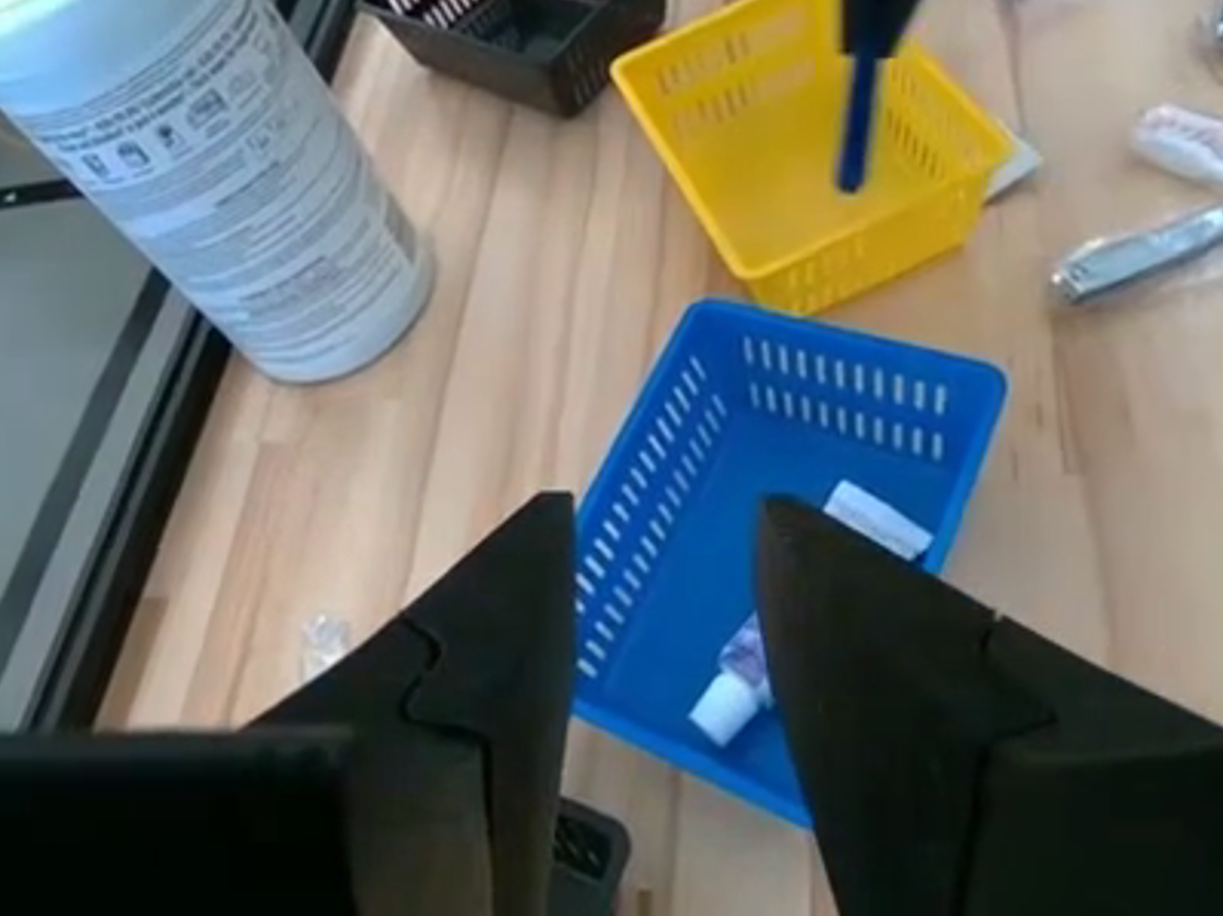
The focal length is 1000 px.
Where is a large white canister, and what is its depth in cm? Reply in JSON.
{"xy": [96, 10], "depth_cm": 32.2}
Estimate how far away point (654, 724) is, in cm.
33.5
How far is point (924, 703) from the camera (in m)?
0.065
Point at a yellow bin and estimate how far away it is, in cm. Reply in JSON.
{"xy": [731, 87], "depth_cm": 46.5}
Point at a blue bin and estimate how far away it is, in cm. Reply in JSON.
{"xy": [792, 405], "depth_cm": 37.9}
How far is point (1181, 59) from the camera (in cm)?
43.1
